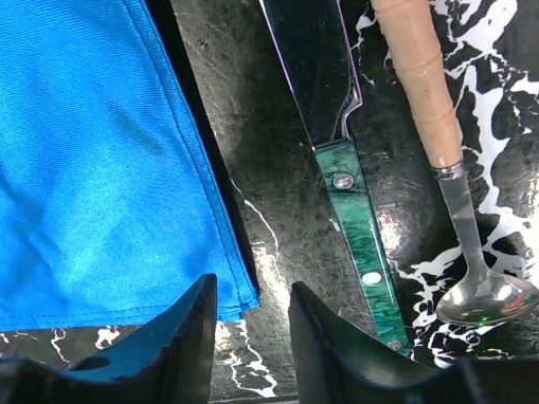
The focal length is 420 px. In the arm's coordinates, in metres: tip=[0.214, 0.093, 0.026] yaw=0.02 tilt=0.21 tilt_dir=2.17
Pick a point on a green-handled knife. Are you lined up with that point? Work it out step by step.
Green-handled knife: pixel (300, 5)
Where the gripper would land: (255, 251)
Error right in the image ≈ 0.013 m
Error up in the image ≈ 0.088 m
Image right, in the arm's axes = (cos(yaw), sin(yaw)) = (cos(0.02), sin(0.02)) = (1.000, 0.020)
Image up, in the arm's axes = (-sin(yaw), cos(yaw)) = (-0.020, 1.000)
Move = error right × image right + error up × image up = 0.013 × (1.000, 0.020) + 0.088 × (-0.020, 1.000) = (0.011, 0.088) m
Goal = tip + move = (0.214, 0.093) + (0.011, 0.088) = (0.225, 0.181) m
Distance to move = √(0.011² + 0.088²) = 0.089 m
Lined up (within 0.02 m)? 0.089 ≥ 0.02, so no
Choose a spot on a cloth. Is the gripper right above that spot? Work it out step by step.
Cloth: pixel (67, 206)
Where the gripper would land: (255, 251)
Error right in the image ≈ -0.070 m
Error up in the image ≈ 0.020 m
Image right, in the arm's axes = (cos(yaw), sin(yaw)) = (cos(0.02), sin(0.02)) = (1.000, 0.020)
Image up, in the arm's axes = (-sin(yaw), cos(yaw)) = (-0.020, 1.000)
Move = error right × image right + error up × image up = -0.070 × (1.000, 0.020) + 0.020 × (-0.020, 1.000) = (-0.070, 0.019) m
Goal = tip + move = (0.214, 0.093) + (-0.070, 0.019) = (0.144, 0.112) m
Distance to move = √((-0.070)² + 0.019²) = 0.073 m
Lined up (within 0.02 m)? 0.073 ≥ 0.02, so no
